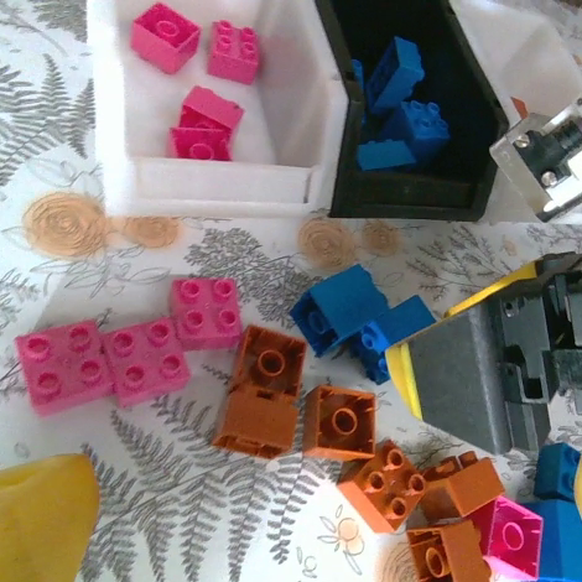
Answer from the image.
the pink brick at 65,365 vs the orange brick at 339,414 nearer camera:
pink brick
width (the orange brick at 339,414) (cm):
3.5
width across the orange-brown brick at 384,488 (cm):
3.5
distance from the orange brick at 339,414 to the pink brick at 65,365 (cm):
12.7
